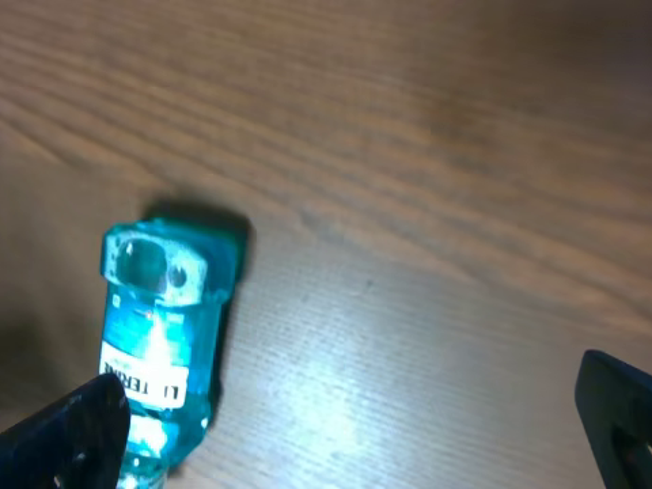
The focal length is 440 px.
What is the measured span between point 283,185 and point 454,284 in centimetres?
11.0

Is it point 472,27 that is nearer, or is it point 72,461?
point 72,461

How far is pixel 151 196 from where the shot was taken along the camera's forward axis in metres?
0.276

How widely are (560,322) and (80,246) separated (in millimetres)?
294

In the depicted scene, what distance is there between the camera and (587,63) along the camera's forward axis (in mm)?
209

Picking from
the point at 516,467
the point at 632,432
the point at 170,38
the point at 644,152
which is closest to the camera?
the point at 632,432

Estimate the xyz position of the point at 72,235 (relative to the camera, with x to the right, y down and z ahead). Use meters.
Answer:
(-0.166, -0.006, 0.293)

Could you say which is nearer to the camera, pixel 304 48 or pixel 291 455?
pixel 304 48

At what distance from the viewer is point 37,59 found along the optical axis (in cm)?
28.5

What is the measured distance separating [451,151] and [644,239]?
4.10 inches

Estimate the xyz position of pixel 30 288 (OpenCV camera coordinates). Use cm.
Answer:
(-20.3, 3.0, 30.7)

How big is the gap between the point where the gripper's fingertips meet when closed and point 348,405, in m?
0.176

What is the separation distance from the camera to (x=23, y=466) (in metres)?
0.066

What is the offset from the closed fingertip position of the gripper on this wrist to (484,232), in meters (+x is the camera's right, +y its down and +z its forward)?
(0.081, -0.041, 0.135)

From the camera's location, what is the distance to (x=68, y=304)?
301mm

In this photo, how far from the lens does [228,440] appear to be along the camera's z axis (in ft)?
0.926

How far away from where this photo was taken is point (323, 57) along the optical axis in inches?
9.45

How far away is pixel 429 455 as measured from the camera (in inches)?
9.87

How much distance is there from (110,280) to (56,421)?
0.191 m

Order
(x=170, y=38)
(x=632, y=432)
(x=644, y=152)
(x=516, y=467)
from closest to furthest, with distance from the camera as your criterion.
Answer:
(x=632, y=432)
(x=644, y=152)
(x=516, y=467)
(x=170, y=38)

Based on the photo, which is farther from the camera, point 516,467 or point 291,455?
point 291,455

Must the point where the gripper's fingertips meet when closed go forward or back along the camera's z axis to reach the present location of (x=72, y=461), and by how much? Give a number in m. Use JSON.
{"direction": "back", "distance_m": 0.017}

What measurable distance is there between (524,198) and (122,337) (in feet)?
0.757

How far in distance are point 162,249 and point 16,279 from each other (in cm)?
14.6

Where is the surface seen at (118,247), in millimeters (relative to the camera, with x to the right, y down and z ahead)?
(-114, 2, 246)

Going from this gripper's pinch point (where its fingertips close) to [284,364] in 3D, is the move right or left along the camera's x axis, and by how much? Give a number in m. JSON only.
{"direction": "left", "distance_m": 0.028}

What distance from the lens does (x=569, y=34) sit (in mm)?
209
